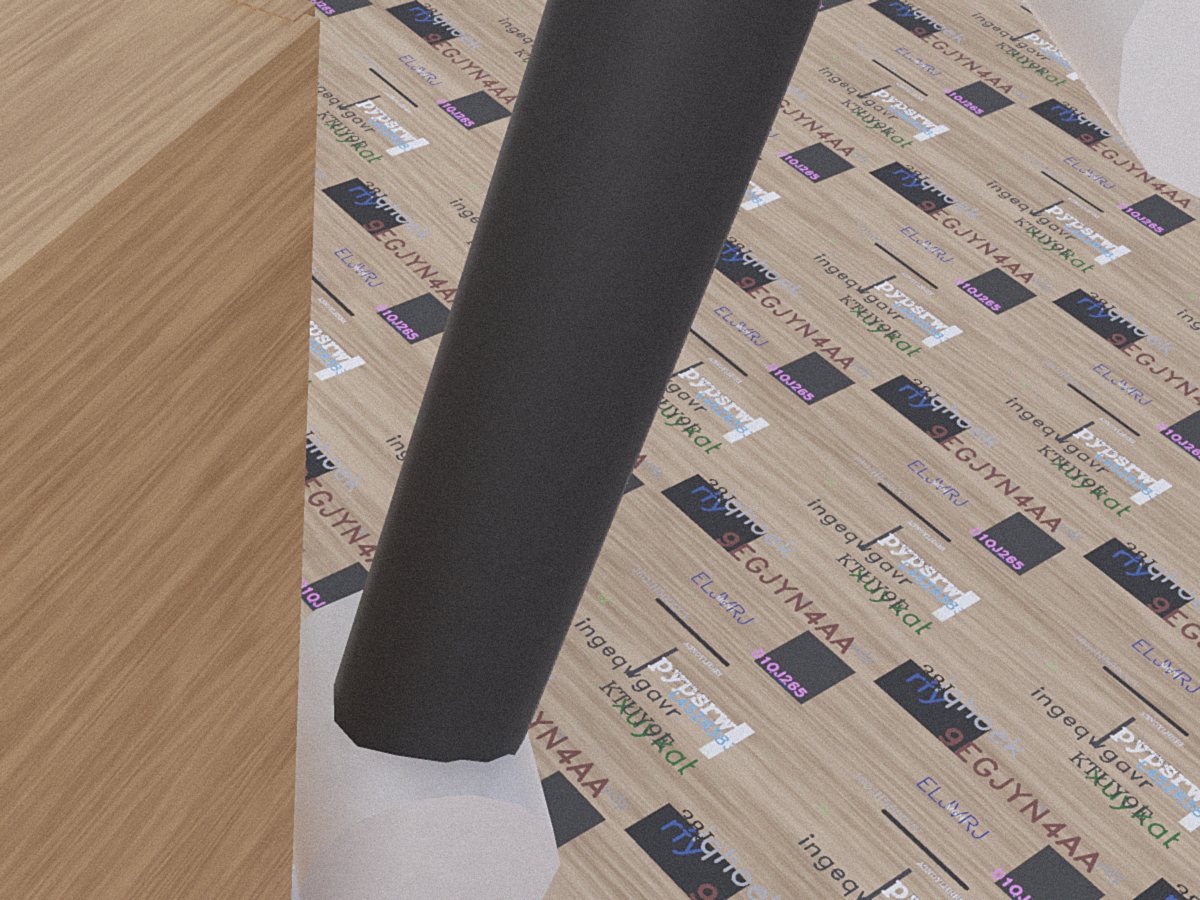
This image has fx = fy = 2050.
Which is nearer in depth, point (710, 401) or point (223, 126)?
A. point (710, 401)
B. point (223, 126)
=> B. point (223, 126)
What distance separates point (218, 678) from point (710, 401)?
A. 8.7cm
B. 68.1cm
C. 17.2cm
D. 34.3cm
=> B. 68.1cm
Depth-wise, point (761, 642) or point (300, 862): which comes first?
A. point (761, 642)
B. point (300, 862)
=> B. point (300, 862)
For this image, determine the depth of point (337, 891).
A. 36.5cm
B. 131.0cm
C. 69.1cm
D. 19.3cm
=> C. 69.1cm
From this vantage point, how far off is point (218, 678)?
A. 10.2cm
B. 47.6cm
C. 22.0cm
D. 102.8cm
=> B. 47.6cm
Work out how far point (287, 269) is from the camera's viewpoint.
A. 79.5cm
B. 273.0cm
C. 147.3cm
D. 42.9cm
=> D. 42.9cm
